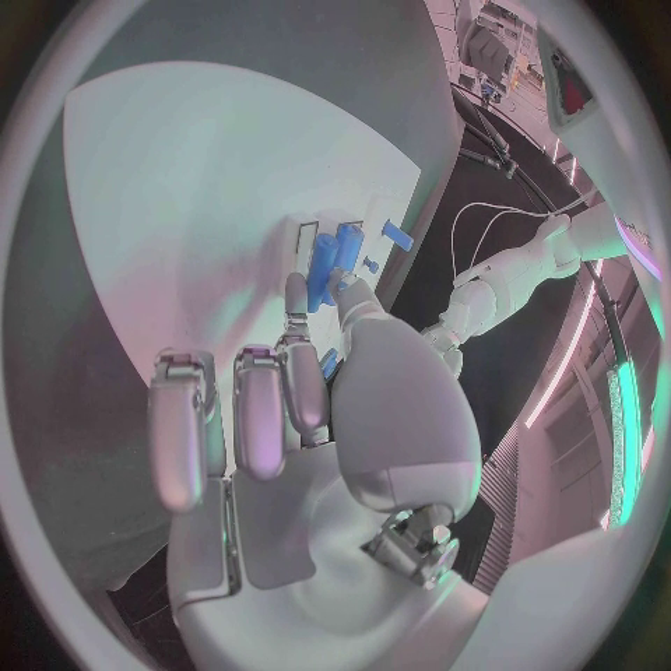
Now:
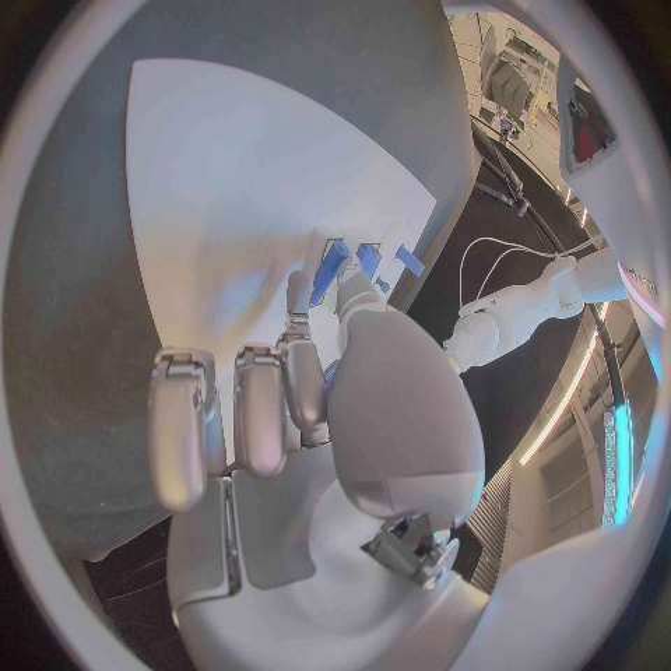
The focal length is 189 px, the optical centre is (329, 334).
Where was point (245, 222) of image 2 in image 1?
[203, 224]
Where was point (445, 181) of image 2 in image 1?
[428, 148]
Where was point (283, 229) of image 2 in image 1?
[248, 223]
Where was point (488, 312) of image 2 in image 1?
[483, 279]
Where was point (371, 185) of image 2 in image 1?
[345, 159]
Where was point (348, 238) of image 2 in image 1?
[325, 220]
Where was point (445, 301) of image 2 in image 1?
[438, 273]
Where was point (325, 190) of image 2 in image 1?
[292, 172]
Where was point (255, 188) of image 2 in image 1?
[208, 183]
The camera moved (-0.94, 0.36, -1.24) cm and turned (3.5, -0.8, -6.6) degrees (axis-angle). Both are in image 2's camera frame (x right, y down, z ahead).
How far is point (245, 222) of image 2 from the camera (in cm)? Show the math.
Same point in image 1: (203, 224)
Lens distortion: too large to triangulate
Estimated depth ≈ 8.9 cm
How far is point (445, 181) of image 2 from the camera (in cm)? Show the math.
Same point in image 1: (428, 148)
Lens distortion: too large to triangulate
Estimated depth ≈ 25.9 cm
